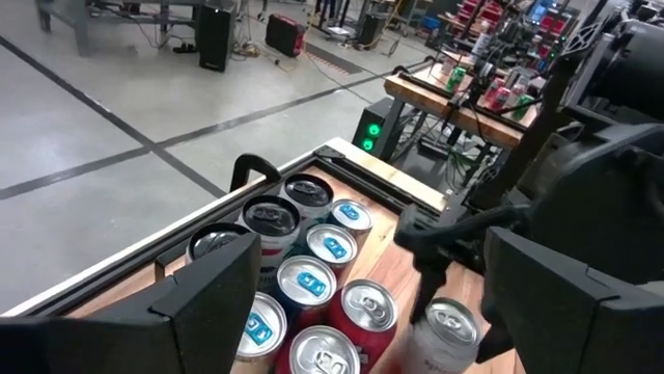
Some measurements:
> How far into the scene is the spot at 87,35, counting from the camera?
2911mm, roughly.
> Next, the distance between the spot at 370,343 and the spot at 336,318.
Just about 36mm.
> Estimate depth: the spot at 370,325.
Close to 286mm.
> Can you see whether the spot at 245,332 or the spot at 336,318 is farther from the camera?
The more distant is the spot at 336,318.
